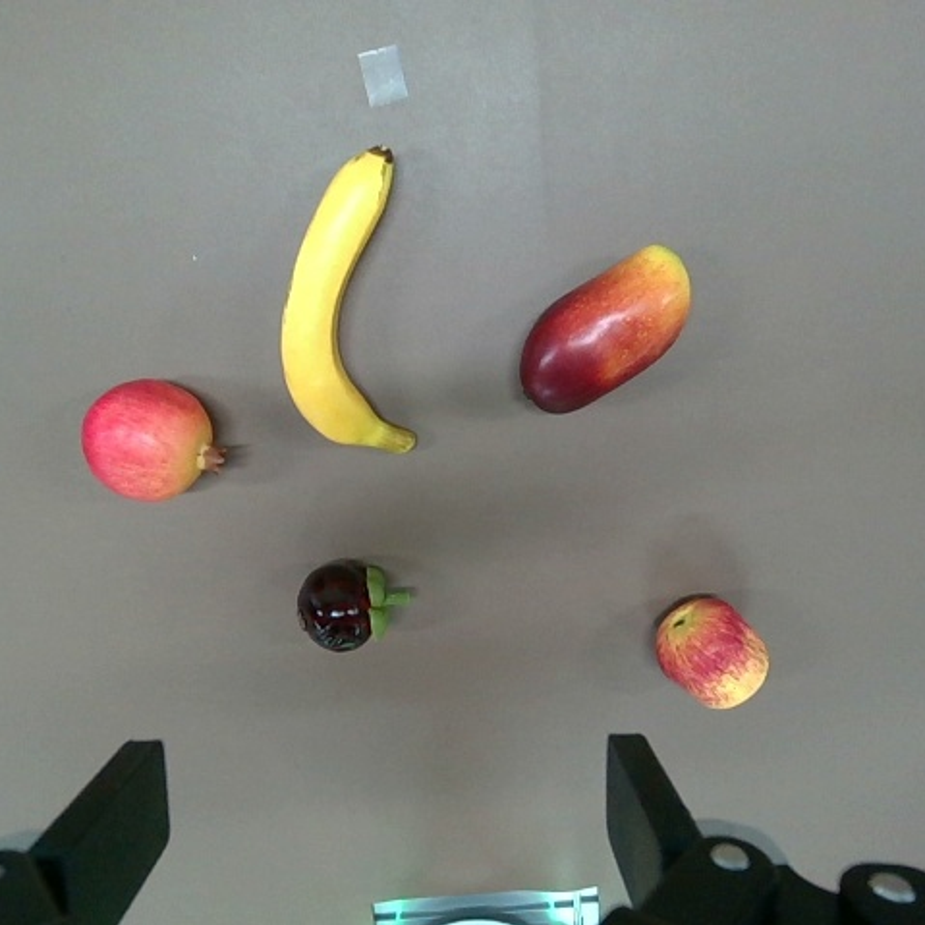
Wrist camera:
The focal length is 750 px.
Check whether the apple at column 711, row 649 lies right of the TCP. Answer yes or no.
Yes
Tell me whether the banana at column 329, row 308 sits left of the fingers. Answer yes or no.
Yes
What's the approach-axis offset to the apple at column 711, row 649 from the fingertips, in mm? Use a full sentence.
Counting only the direction the gripper points, the apple at column 711, row 649 is ahead of the jaw tips by 326 millimetres.
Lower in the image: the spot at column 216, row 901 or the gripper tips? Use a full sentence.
In the image, the spot at column 216, row 901 appears lower than the gripper tips.
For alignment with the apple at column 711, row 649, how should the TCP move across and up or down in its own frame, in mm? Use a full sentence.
To center the apple at column 711, row 649 on the tool axis, the gripper moves 191 millimetres to the right and 85 millimetres down.
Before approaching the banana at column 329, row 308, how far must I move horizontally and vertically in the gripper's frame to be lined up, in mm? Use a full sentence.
To center the banana at column 329, row 308 on the tool axis, the gripper moves 58 millimetres to the left and 137 millimetres up.
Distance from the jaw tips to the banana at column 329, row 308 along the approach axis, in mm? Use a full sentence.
Only counting the approach direction, the banana at column 329, row 308 is forward of the fingertip plane by 310 millimetres.
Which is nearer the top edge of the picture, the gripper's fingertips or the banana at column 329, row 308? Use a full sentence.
The banana at column 329, row 308 is closer to the top edge than the gripper's fingertips.
